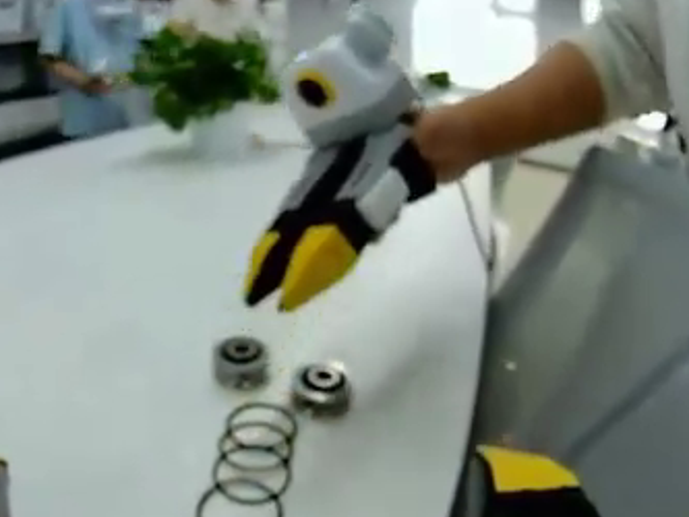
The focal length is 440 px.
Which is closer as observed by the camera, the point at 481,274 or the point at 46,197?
the point at 481,274

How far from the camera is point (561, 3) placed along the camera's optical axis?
13.745 ft

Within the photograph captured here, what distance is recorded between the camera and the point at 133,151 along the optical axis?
1008mm

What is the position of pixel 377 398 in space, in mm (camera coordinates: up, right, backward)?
(-95, 26, -295)

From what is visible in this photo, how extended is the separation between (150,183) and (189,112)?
229mm

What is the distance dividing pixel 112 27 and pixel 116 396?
1830 mm

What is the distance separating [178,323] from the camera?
0.349 m

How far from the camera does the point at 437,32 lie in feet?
15.690

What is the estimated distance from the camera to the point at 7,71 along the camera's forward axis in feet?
6.735

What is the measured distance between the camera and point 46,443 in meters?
0.206

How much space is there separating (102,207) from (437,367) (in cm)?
54.5

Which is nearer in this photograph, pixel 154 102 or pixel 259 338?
pixel 259 338

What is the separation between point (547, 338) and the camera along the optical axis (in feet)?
1.137

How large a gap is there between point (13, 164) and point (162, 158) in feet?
1.425

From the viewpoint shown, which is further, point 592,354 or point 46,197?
point 46,197

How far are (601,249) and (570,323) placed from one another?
0.065 metres

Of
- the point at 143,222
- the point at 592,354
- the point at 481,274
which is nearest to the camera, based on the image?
the point at 592,354

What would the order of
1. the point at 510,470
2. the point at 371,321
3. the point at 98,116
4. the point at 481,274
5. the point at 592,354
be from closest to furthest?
the point at 510,470 < the point at 592,354 < the point at 371,321 < the point at 481,274 < the point at 98,116

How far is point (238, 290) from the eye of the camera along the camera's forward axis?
0.412 metres

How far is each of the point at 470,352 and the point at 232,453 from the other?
212 mm

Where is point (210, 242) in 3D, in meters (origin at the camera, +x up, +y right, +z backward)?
(0.019, -0.160, -0.508)

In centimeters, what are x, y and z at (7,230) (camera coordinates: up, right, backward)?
(4.1, -47.4, -49.2)

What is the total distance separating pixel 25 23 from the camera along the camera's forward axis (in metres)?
1.606
